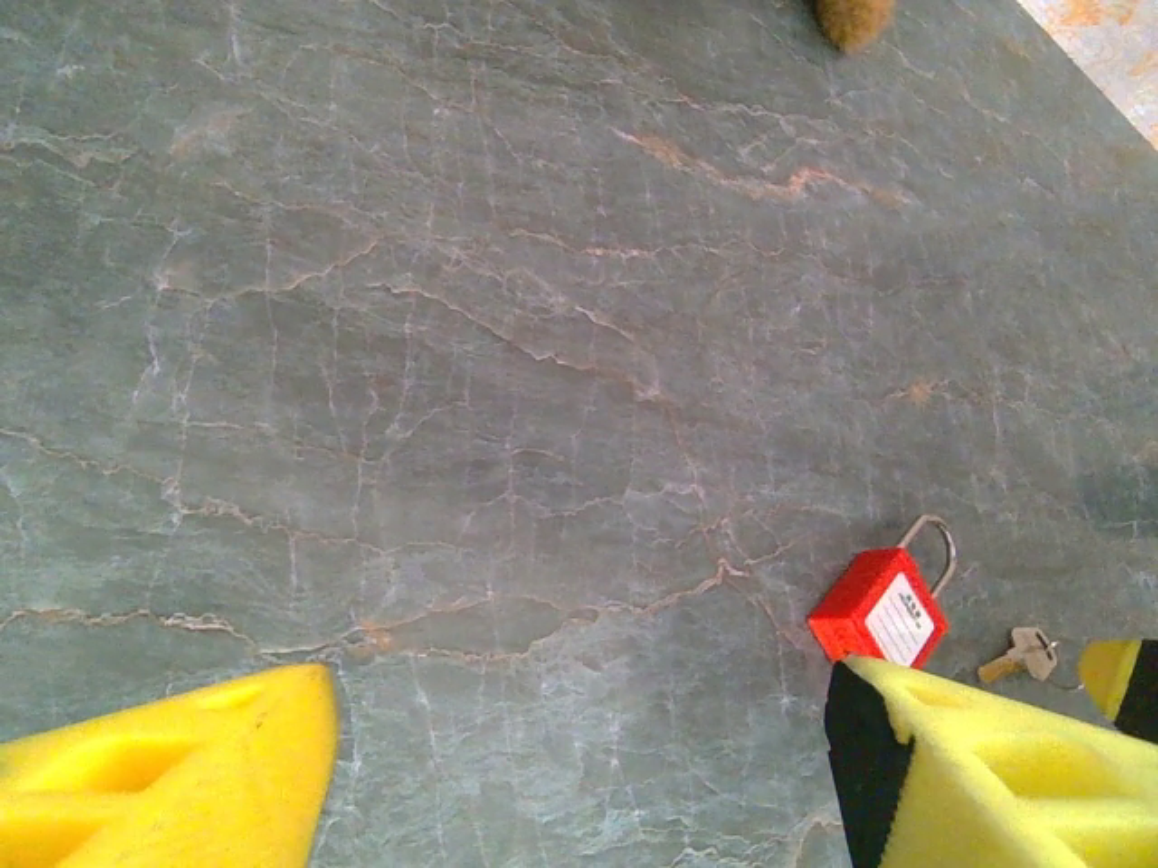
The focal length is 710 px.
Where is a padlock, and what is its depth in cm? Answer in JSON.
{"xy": [878, 613], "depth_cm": 25.7}
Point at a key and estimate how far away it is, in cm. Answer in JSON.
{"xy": [1032, 651], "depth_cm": 33.3}
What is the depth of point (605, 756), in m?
0.213
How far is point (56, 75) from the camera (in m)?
0.178
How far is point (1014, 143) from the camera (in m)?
0.437
